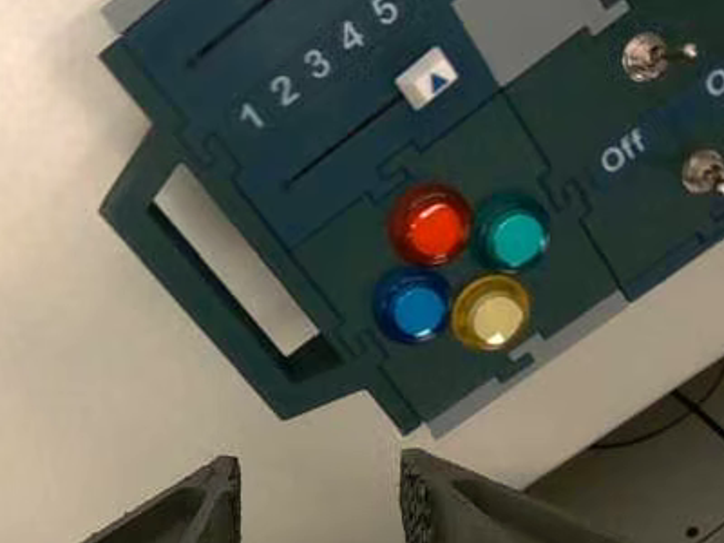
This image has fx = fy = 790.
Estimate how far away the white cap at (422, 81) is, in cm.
26.3
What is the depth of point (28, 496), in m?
0.44
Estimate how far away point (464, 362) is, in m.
0.34
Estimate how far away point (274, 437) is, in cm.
43.9
